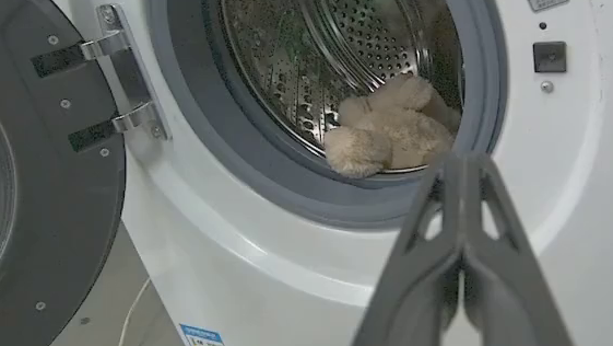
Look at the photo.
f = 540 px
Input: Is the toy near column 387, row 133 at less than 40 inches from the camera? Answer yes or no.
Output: Yes.
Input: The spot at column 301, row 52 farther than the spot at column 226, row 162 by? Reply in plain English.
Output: Taking the spot at column 226, row 162 as the reference, the spot at column 301, row 52 is farther away by 4.2 inches.
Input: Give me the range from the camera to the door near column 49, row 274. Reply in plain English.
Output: The door near column 49, row 274 has a depth from the camera of 22.7 inches.
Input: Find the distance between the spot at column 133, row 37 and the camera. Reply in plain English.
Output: Measured from the camera, the spot at column 133, row 37 is 22.0 inches away.
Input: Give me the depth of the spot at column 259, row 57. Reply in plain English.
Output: The distance between the lens and the spot at column 259, row 57 is 25.3 inches.
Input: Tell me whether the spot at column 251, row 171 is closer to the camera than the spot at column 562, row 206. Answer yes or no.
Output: No.
